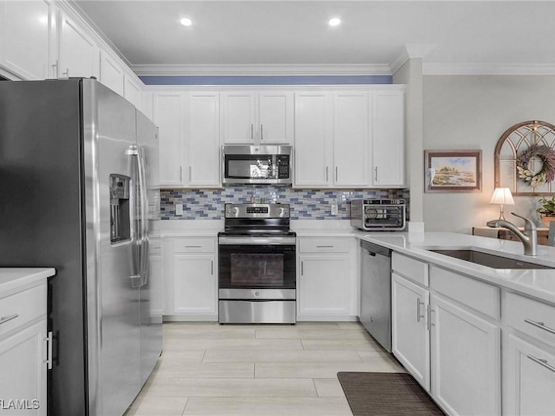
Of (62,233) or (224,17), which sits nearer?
(62,233)

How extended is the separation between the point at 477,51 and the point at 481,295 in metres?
3.27

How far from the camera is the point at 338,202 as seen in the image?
157 inches

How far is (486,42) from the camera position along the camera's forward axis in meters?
3.40

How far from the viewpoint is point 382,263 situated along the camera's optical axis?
107 inches

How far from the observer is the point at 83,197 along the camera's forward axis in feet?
5.08

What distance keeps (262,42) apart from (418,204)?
7.70 ft

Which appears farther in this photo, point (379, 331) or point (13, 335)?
point (379, 331)

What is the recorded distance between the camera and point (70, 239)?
1.55 metres

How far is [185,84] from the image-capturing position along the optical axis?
157 inches

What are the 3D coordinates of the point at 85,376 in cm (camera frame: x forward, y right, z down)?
(155, -87, 77)

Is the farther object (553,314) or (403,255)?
(403,255)

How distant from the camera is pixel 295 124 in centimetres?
372

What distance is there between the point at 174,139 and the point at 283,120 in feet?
4.00

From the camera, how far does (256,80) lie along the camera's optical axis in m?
3.99

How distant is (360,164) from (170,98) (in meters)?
2.21

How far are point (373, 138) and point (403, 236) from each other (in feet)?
4.06

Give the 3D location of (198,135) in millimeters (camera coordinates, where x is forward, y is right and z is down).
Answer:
(3710, -861, -800)

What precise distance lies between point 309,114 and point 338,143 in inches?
17.8

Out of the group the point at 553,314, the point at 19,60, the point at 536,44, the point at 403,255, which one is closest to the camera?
the point at 553,314

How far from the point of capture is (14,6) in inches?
69.1

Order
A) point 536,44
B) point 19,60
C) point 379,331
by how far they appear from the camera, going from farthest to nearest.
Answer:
point 536,44, point 379,331, point 19,60

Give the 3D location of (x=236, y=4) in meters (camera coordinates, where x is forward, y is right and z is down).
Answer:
(2.73, -0.33, -1.65)
